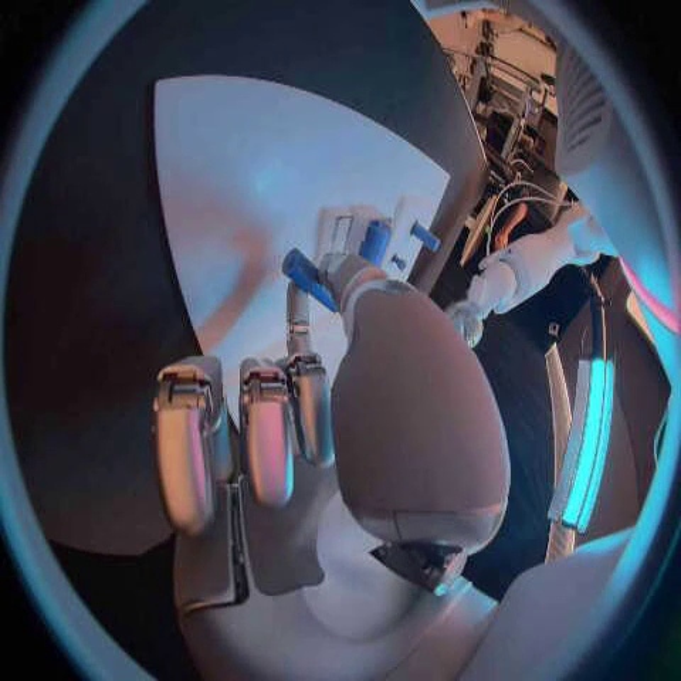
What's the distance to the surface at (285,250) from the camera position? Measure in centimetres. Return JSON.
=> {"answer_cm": 13.5}
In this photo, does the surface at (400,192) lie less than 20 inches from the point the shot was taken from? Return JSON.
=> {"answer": true}
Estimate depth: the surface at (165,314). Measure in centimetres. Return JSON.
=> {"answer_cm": 9.1}
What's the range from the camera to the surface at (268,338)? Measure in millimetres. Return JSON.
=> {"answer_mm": 177}
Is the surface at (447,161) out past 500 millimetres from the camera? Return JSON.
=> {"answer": false}
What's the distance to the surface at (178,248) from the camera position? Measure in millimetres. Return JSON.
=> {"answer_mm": 78}
